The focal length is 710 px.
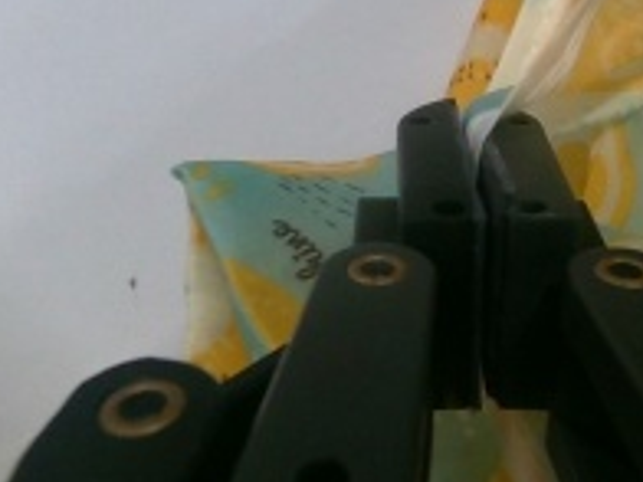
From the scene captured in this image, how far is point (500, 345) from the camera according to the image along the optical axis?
0.09 meters

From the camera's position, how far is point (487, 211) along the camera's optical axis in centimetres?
8.9

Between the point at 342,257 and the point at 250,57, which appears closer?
the point at 342,257

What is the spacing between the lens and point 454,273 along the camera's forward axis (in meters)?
0.09

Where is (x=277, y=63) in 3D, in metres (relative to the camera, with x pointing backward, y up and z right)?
(-0.176, 0.044, -0.011)

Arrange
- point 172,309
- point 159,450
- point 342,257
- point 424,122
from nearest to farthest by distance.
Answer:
point 159,450, point 342,257, point 424,122, point 172,309

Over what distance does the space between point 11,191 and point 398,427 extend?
13.6 centimetres

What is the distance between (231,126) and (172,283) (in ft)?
0.13

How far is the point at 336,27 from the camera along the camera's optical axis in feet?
0.59

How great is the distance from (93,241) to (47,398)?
0.110ft

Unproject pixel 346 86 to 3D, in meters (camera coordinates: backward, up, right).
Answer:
(-0.175, 0.038, 0.006)

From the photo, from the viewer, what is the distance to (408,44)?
17.8cm

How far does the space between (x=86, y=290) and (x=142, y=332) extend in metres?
0.01

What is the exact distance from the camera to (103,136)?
0.17 meters

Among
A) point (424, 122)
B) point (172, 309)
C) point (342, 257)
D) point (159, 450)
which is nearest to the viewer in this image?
point (159, 450)

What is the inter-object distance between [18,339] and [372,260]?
107mm

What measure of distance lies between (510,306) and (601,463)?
2.0 cm

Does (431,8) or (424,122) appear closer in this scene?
(424,122)

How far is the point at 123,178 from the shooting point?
0.553 feet

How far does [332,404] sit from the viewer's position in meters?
0.06

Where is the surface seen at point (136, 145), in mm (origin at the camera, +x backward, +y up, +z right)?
(-170, 22, -42)

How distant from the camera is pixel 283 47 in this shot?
177mm

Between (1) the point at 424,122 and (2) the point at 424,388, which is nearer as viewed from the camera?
(2) the point at 424,388
